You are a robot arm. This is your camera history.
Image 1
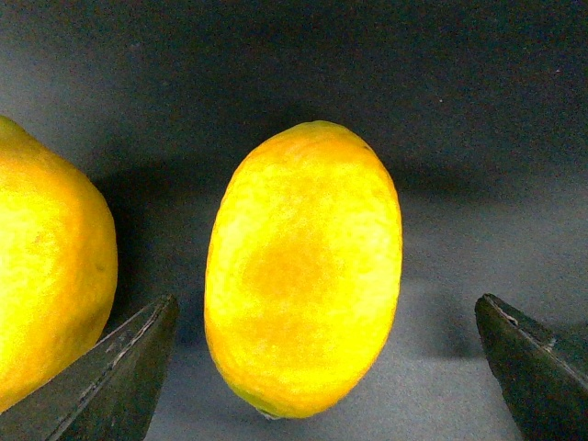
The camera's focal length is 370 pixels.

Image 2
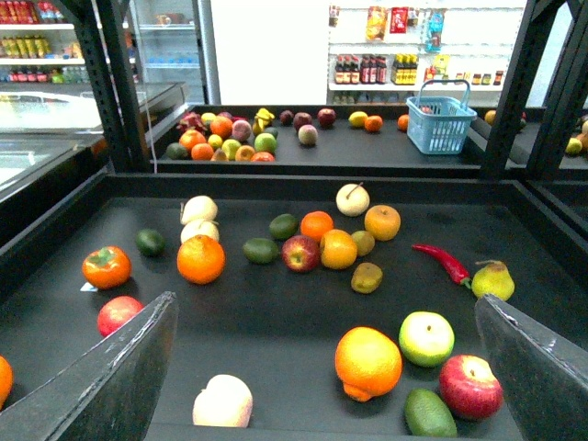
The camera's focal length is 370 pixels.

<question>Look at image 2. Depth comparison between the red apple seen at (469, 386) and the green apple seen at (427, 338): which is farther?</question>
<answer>The green apple sits farther back.</answer>
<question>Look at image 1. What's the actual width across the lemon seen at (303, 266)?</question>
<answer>About 4.7 centimetres, judging by the image.</answer>
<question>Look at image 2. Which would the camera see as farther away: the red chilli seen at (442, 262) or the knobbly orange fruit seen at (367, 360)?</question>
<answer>The red chilli is deeper.</answer>
